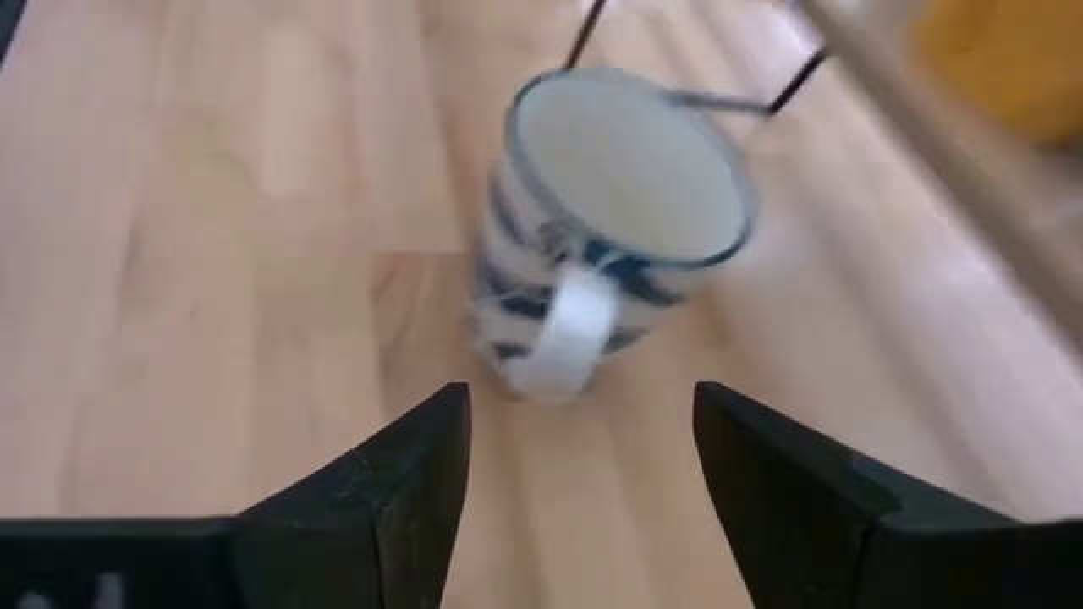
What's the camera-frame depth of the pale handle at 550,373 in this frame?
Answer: approx. 6.1 in
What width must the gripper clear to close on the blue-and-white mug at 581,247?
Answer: approx. 2.8 in
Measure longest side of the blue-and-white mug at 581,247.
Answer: approx. 4.3 in
